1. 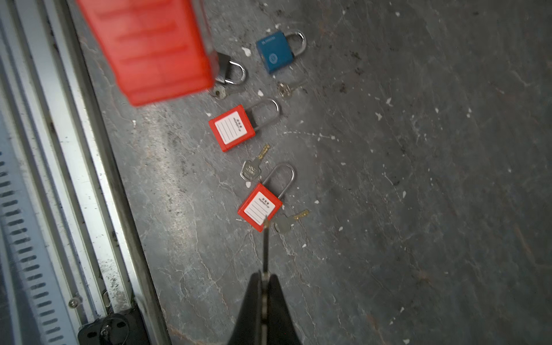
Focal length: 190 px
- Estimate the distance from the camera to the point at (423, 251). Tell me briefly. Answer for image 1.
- It's 28.9 cm away.
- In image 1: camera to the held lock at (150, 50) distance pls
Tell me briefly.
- It's 4.0 cm away.
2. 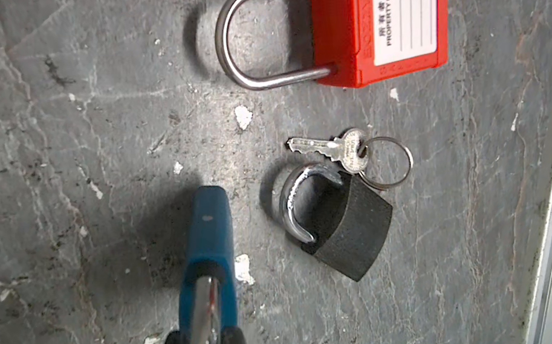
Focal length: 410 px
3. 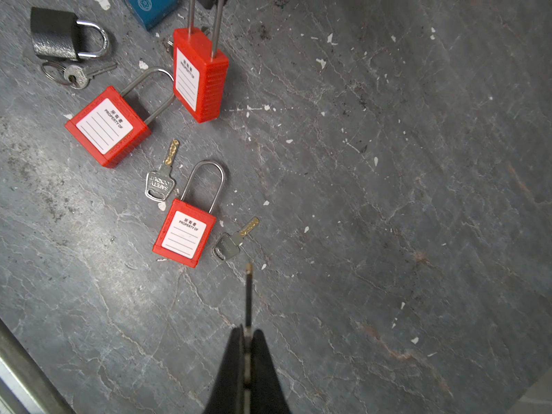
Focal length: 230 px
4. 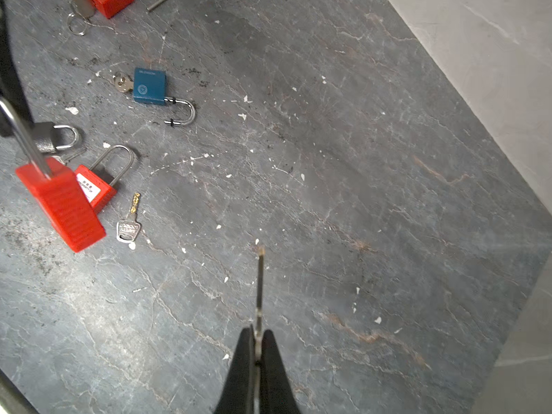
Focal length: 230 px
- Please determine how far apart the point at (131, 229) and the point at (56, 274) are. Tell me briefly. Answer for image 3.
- I get 6.7 cm.
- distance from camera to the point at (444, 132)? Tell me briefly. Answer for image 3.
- The point at (444, 132) sits about 30.0 cm away.
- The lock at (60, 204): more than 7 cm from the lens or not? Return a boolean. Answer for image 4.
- True
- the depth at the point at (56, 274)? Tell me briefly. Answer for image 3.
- Around 17.1 cm.
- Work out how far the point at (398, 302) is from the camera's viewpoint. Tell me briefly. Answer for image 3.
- Roughly 29.4 cm.
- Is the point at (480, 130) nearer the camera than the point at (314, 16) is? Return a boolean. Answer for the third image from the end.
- False
